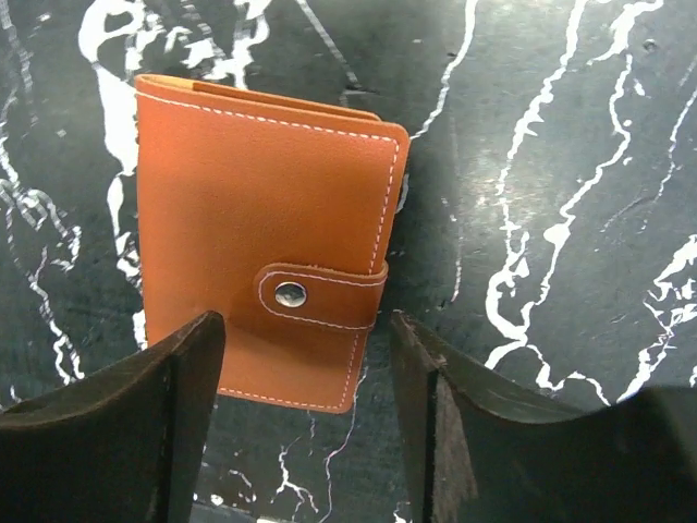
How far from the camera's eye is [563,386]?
179mm

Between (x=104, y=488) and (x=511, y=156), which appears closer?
(x=104, y=488)

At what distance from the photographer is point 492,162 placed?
0.14 meters

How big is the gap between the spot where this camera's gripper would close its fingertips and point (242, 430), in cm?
8.5

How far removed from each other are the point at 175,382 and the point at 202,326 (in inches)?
1.14

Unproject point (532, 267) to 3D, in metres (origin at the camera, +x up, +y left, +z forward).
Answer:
(-0.002, -0.060, 0.158)

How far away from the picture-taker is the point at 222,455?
0.21 metres

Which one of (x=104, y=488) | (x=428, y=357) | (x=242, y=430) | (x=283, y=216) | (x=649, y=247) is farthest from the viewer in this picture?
(x=242, y=430)

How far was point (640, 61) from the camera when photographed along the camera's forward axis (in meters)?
0.13

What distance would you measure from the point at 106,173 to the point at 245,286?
6.5 cm

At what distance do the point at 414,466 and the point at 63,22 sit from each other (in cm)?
15.5

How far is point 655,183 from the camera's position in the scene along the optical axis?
14.2cm

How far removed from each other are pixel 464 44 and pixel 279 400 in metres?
0.12

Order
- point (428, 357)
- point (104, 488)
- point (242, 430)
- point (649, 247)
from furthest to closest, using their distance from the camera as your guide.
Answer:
point (242, 430) > point (649, 247) > point (428, 357) > point (104, 488)

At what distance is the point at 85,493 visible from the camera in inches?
2.42

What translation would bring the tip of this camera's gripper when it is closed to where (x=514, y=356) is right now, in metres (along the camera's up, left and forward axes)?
(-0.016, -0.075, 0.026)

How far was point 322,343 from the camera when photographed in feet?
0.48

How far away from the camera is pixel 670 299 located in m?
0.16

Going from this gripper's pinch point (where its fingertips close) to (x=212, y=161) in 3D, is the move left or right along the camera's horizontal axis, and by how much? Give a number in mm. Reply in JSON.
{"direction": "left", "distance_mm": 21}

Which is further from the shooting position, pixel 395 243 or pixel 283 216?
pixel 395 243

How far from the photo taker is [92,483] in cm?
6.3

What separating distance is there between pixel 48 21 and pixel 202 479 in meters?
0.20

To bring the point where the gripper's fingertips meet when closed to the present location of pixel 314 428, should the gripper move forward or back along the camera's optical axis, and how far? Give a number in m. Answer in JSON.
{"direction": "forward", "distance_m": 0.051}

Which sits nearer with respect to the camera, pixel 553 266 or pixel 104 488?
pixel 104 488

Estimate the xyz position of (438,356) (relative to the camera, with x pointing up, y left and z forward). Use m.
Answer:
(-0.020, -0.019, 0.101)

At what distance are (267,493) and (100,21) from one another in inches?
8.02

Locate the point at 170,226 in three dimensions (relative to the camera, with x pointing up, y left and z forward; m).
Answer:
(0.010, 0.051, 0.132)
